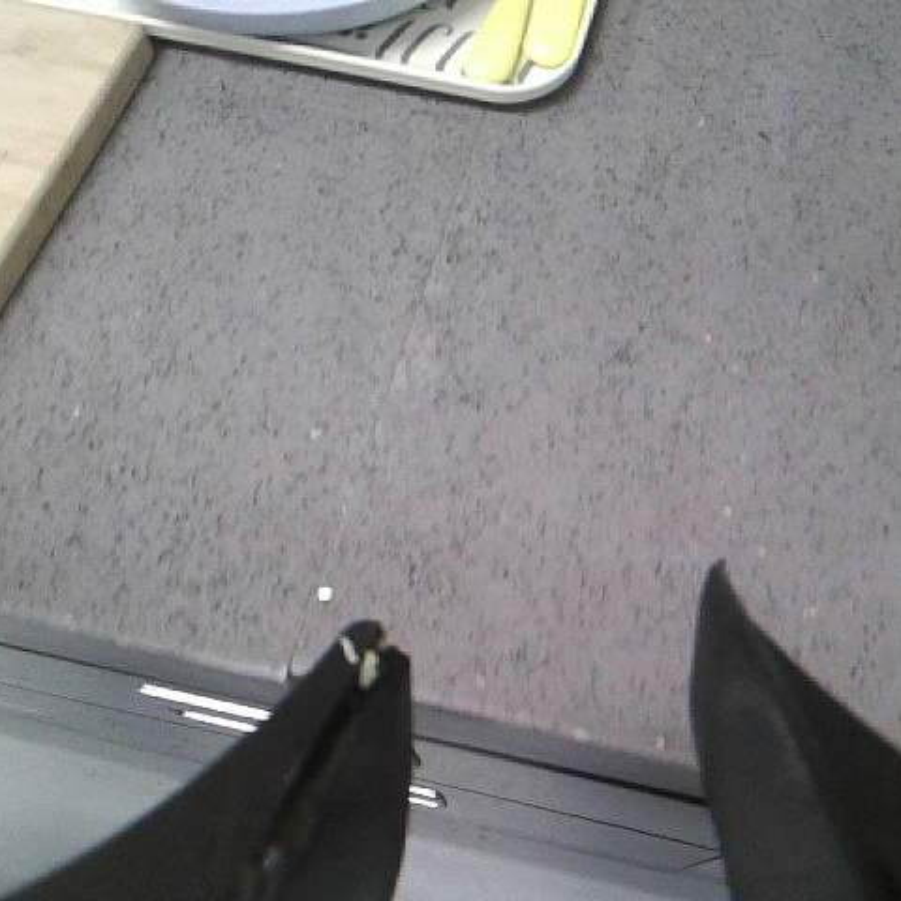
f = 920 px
* **gripper-frame up/down to the wooden cutting board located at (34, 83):** 6.9 centimeters up
* **lateral correction for the wooden cutting board:** 21.8 centimeters to the left
* **gripper advance to level with the wooden cutting board:** 33.1 centimeters
